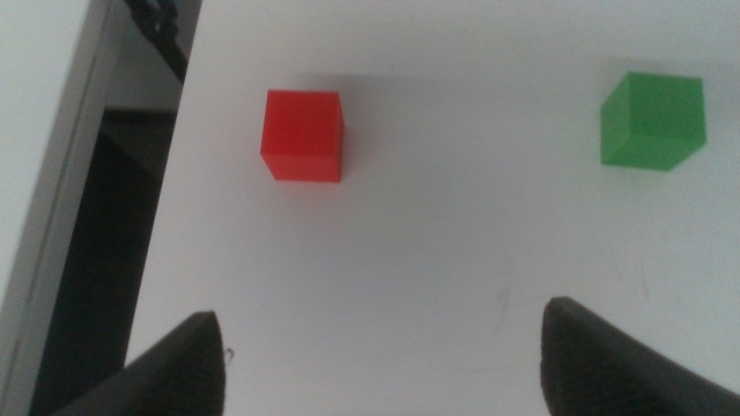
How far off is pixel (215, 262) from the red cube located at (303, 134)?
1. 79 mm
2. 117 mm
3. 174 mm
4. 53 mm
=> 2
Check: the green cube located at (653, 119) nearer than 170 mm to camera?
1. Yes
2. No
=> 2
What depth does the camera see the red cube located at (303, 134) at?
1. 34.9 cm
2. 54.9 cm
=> 1
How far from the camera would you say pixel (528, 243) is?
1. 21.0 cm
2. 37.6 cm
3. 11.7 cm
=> 2
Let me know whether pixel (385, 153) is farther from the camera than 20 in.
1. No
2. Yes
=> 1
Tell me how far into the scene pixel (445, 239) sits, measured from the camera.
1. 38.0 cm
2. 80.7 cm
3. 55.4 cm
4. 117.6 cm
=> 1
